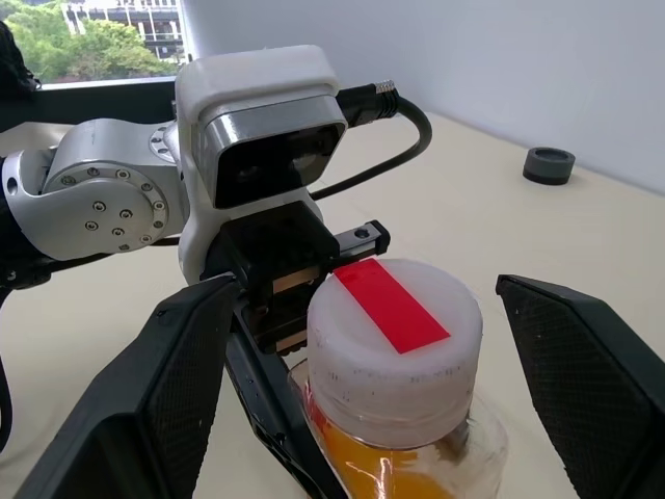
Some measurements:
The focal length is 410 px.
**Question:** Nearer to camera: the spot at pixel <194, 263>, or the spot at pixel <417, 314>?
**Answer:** spot at pixel <417, 314>

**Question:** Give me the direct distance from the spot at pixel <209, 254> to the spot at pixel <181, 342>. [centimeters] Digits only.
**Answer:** 10.2

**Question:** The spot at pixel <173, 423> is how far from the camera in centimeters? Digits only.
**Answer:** 6.3

